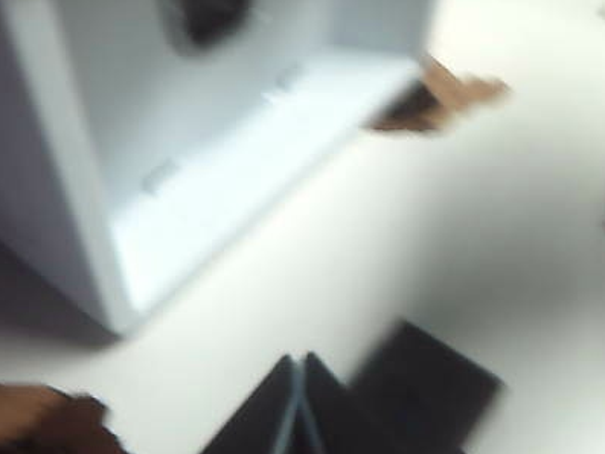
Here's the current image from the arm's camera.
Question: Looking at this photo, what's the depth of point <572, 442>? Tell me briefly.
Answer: 28.9 cm from the camera.

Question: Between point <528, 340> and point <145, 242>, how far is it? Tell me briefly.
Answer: 18.1 cm or so.

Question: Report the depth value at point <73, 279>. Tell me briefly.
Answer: I'd say 28.8 cm.

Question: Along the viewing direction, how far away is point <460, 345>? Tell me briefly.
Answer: It's 31.4 cm away.

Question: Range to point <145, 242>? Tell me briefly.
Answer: Roughly 32.5 cm from the viewpoint.

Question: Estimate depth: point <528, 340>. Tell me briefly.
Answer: It's 31.6 cm away.

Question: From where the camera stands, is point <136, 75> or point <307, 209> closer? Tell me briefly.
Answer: Point <136, 75> is closer to the camera.

